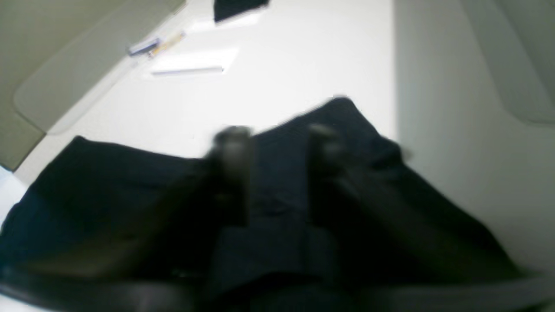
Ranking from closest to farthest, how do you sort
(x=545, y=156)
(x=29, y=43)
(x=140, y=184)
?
(x=545, y=156), (x=140, y=184), (x=29, y=43)

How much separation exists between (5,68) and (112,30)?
24.4 cm

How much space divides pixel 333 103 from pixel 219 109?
0.618ft

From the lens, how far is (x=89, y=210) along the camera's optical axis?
33.6 cm

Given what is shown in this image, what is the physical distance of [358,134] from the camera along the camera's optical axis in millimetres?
300

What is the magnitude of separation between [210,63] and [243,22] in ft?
0.568

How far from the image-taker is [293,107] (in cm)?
36.1

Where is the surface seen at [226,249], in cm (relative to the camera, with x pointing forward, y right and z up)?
(25.5, -5.6, -10.0)

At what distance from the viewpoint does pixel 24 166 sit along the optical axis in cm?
45.2

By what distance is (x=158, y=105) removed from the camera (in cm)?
45.8

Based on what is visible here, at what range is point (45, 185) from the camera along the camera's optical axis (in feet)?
1.299

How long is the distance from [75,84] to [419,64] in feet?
2.337

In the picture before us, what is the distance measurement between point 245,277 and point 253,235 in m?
0.041

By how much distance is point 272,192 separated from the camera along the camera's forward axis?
28.1cm

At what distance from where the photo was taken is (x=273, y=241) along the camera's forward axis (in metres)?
0.248

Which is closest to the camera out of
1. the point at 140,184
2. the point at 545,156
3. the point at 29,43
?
the point at 545,156

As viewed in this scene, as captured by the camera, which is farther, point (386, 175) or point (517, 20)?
point (517, 20)

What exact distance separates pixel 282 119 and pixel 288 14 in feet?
1.167

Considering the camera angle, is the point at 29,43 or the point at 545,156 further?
the point at 29,43

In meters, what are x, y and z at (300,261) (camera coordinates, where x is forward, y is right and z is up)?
(0.229, 0.022, -0.102)

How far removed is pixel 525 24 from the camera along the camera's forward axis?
346mm

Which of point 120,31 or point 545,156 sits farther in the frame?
point 120,31

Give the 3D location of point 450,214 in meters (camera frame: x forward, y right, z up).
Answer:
(0.219, 0.161, -0.054)
